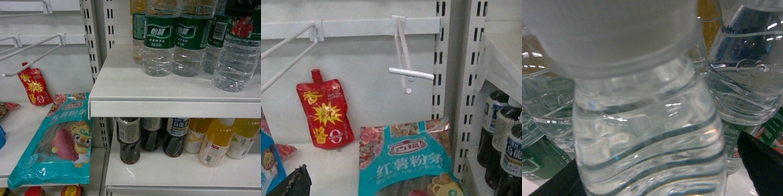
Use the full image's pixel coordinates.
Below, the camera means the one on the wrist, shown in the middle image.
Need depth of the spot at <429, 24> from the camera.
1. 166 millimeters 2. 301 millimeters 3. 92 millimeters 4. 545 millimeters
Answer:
4
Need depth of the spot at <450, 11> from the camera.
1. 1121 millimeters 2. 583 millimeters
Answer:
2
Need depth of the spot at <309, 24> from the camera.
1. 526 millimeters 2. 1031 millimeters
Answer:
1
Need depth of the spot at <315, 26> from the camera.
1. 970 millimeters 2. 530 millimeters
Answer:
2
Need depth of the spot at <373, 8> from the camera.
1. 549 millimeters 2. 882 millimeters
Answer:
1
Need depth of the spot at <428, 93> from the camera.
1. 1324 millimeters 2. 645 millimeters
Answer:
2
